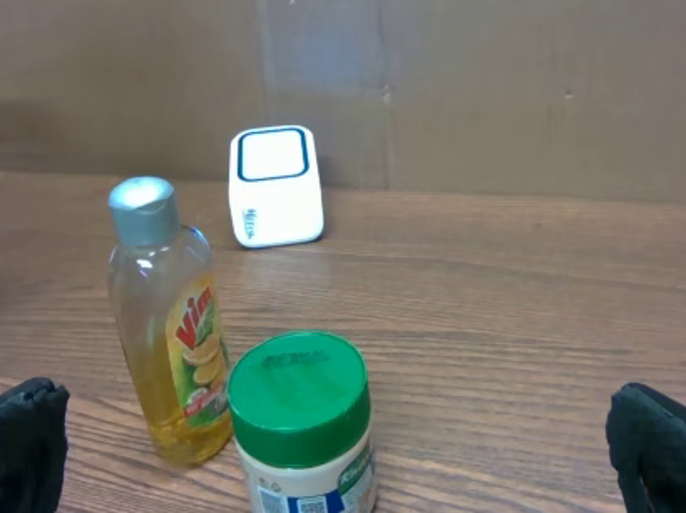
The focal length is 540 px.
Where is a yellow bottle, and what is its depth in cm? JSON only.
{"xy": [163, 294], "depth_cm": 26.9}
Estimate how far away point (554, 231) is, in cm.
53.2
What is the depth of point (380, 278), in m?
0.478
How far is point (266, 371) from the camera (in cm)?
25.8
